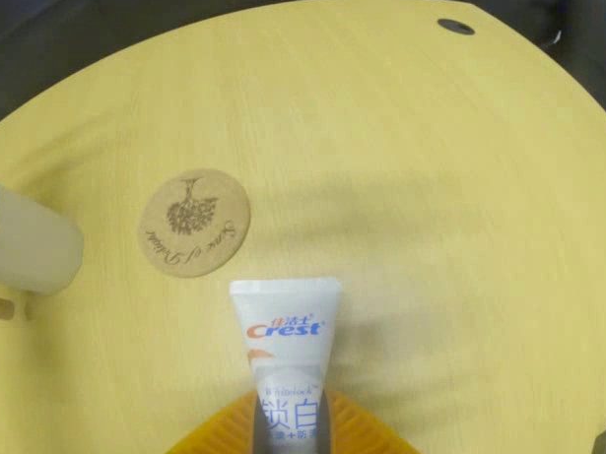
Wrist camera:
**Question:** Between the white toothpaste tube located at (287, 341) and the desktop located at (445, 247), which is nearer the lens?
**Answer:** The white toothpaste tube is closer.

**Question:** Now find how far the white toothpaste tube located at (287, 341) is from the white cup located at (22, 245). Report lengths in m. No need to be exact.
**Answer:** It's about 0.20 m.

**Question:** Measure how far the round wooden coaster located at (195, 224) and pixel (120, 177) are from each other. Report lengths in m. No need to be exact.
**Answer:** I'd say 0.11 m.

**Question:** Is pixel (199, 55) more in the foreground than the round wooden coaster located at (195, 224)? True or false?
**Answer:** False.

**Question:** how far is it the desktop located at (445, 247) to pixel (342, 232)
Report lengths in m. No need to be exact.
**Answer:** Looks like 0.07 m.

